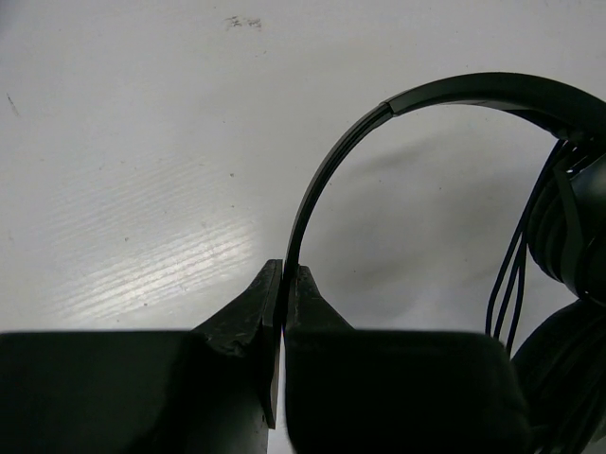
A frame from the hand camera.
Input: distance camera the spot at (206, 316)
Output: 26.6cm.
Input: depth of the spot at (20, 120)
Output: 25.9cm.
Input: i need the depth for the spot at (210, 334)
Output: 7.7cm.
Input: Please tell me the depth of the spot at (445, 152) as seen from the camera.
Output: 28.5cm.
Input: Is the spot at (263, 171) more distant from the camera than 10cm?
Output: Yes.
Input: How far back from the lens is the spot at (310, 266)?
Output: 27.3cm.
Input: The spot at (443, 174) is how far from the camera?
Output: 28.4cm.
